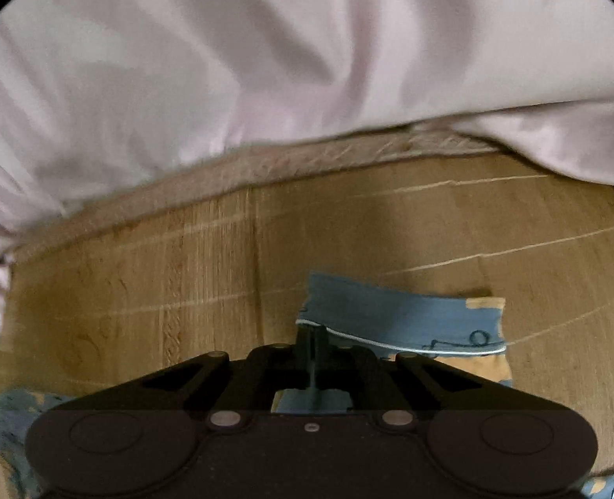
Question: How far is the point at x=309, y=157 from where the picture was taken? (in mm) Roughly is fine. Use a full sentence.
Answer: The range from the camera to the point at x=309, y=157 is 233 millimeters.

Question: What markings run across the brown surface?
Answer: Thin pale lines

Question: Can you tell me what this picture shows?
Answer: A black gripper is over a small piece of blue and tan fabric on a brown surface with pale lines, with a shiny pale pink cloth along the top.

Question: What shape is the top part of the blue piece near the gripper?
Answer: Roughly a rectangular strip

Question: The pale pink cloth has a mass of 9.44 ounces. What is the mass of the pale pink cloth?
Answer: 9.44 ounces

